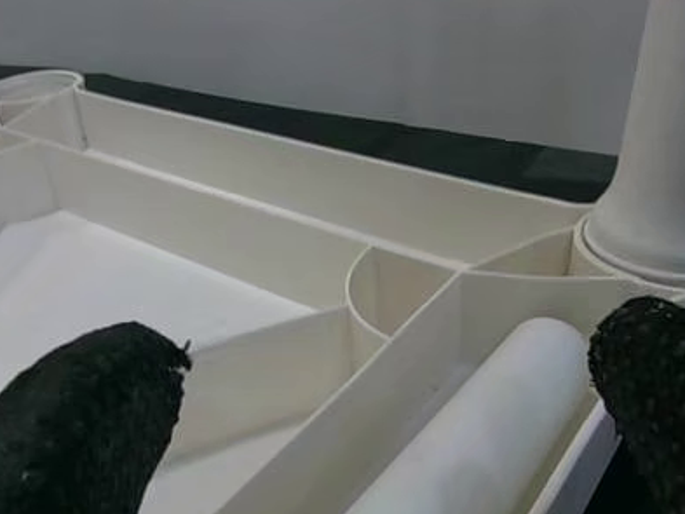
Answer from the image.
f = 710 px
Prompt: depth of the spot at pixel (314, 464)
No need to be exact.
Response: 16 cm.

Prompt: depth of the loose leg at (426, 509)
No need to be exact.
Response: 14 cm.

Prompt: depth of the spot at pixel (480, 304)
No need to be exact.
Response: 20 cm.

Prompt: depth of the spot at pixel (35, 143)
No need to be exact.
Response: 32 cm.

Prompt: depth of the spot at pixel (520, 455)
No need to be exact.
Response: 15 cm.

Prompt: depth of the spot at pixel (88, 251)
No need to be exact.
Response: 29 cm.

